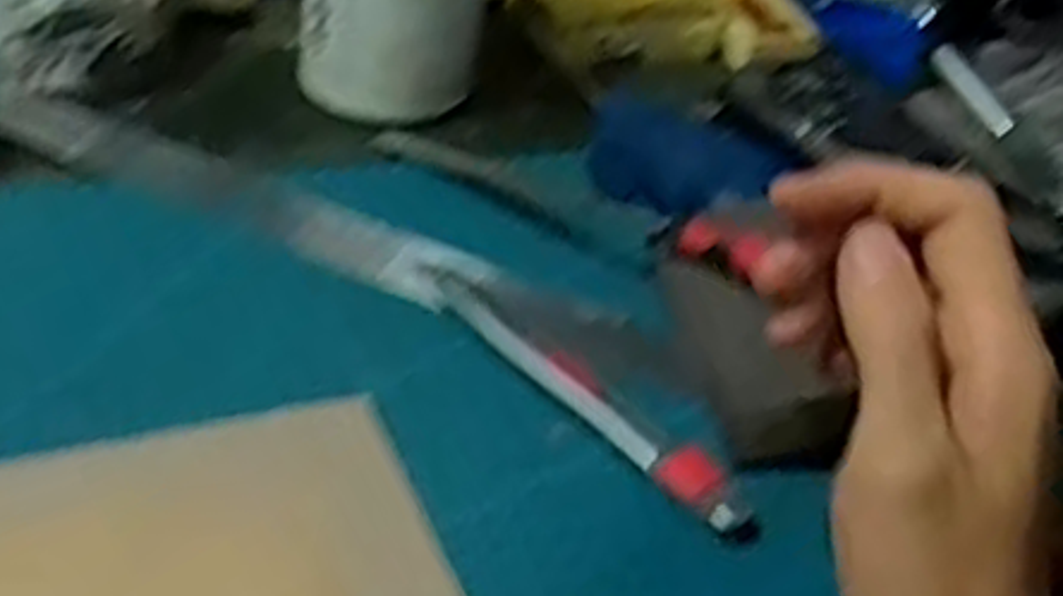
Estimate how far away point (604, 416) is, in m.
0.451
